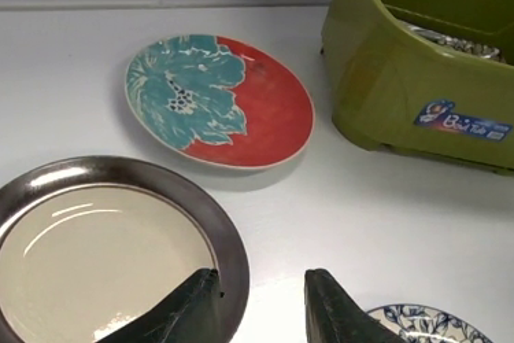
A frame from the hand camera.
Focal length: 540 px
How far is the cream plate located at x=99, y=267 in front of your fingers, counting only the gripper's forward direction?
around 165 mm
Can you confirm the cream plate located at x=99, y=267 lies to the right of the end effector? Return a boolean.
false
